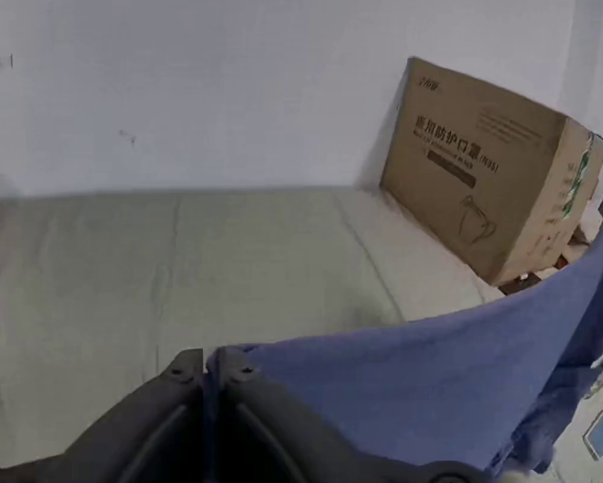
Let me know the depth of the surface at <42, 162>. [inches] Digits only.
28.4
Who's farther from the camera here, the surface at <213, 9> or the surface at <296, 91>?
surface at <296, 91>
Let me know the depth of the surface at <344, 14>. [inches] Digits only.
34.7
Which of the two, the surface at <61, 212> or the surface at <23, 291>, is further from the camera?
surface at <61, 212>
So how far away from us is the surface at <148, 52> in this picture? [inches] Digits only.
27.9
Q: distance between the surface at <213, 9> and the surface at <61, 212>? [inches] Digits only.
26.7
